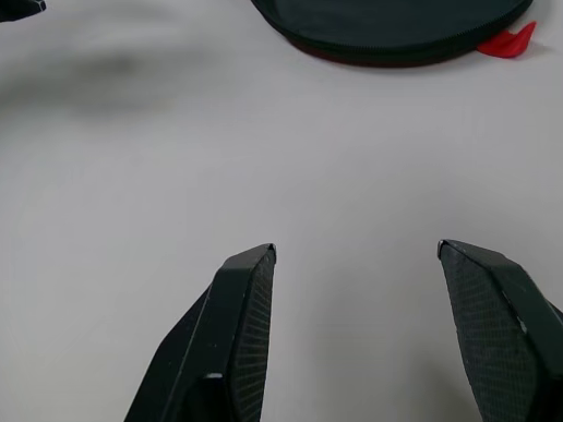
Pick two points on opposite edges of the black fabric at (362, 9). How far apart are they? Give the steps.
Physical size ≈ 17.0 cm
Edges: (259, 9), (525, 9)
Size in the image = 525 - 259 = 266 px
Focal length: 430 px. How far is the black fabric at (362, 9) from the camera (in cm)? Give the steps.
Distance = focal length · physical size / size in the image = 430 · 17.0 / 266 = 27.5 cm
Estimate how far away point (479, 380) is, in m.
0.08
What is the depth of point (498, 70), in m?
0.24
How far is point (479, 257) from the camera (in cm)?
8.4
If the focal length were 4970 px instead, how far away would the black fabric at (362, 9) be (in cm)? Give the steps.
Distance = focal length · physical size / size in the image = 4970 · 17.0 / 266 = 317.6 cm
